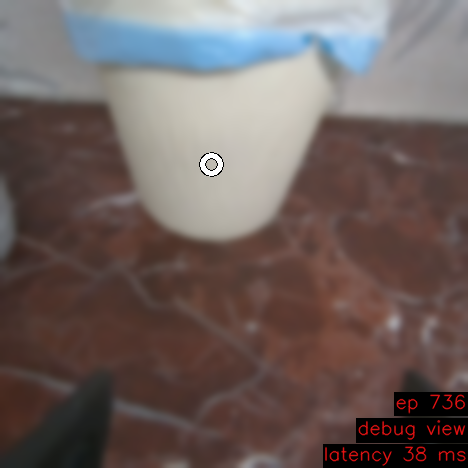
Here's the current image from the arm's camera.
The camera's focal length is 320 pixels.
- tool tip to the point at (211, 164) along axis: 210 mm.
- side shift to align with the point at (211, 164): 36 mm left.
